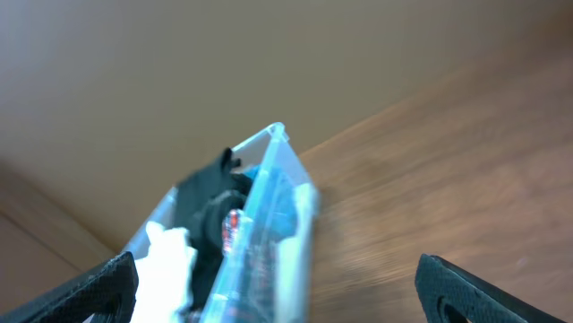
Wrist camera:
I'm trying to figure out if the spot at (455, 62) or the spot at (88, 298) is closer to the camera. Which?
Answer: I'd say the spot at (88, 298).
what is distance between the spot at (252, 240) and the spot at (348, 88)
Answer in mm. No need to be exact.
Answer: ~402 mm
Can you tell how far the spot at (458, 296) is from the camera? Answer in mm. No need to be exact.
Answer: It's about 74 mm away.
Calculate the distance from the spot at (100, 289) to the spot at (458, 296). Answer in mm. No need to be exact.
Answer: Somewhere around 93 mm.
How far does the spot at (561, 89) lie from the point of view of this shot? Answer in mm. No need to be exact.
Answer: The depth is 336 mm.
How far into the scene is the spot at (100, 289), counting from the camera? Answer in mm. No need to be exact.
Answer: I'd say 75 mm.
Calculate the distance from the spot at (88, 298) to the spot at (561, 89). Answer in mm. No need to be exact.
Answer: Just about 472 mm.
